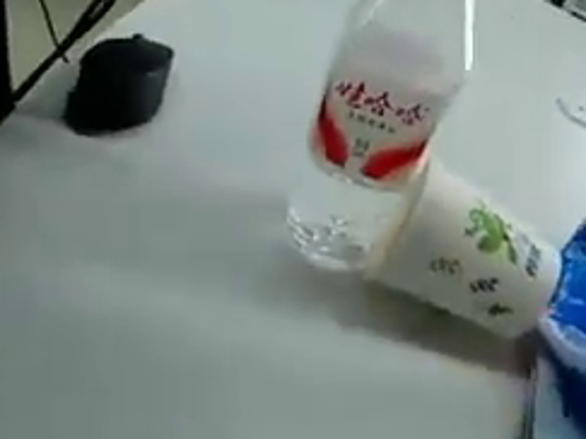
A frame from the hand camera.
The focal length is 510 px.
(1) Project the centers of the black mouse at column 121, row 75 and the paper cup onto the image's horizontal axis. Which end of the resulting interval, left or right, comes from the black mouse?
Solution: left
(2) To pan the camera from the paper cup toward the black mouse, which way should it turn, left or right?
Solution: left
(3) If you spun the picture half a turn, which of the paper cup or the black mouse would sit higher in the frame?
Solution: the paper cup
